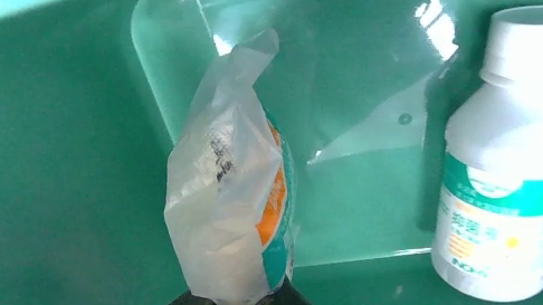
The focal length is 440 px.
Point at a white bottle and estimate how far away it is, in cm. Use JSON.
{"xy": [521, 140], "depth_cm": 13.7}
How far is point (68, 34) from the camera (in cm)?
13.2
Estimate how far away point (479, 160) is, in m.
0.14
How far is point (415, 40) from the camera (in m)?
0.16
